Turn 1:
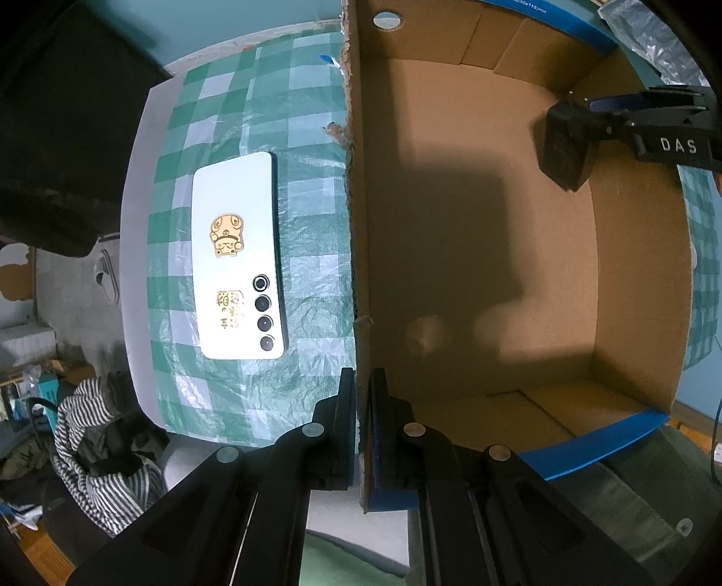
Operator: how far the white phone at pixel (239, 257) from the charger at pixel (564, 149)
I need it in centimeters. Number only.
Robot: 26.6
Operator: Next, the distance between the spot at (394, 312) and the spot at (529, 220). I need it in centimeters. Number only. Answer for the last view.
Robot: 13.6
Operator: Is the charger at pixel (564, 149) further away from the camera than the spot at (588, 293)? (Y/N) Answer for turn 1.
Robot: N.
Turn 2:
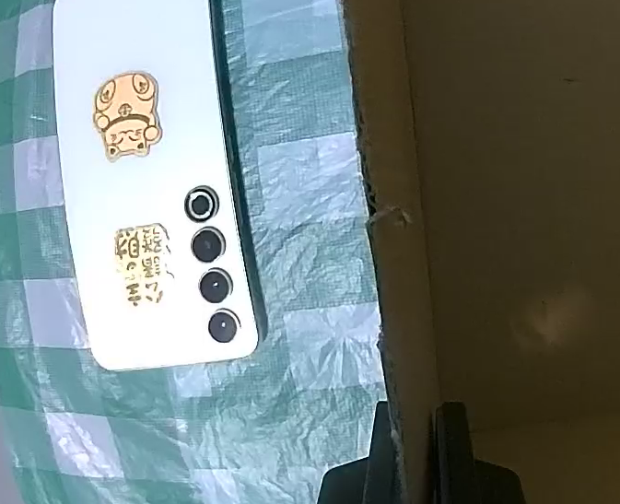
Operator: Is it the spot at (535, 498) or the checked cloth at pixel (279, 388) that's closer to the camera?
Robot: spot at (535, 498)
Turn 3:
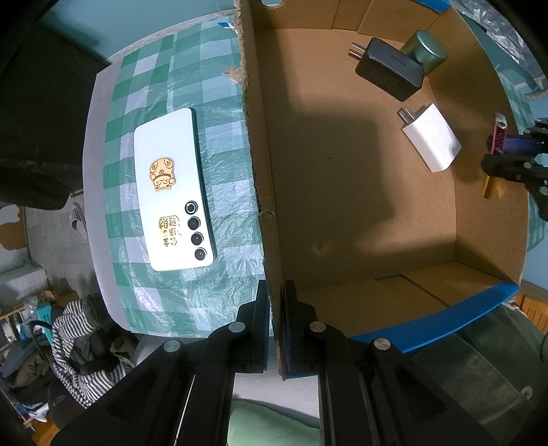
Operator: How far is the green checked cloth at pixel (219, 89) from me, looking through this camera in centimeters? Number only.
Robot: 17.8
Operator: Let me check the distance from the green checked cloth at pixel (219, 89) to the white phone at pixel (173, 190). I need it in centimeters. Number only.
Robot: 11.6
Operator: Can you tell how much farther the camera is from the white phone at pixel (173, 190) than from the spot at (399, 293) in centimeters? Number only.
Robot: 3.3
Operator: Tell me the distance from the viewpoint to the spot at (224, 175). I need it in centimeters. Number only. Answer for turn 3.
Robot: 19.0
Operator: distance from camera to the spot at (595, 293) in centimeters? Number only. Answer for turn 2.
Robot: 17.8
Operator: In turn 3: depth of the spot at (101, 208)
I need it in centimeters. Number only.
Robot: 19.8
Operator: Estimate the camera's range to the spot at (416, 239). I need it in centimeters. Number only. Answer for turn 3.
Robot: 19.2
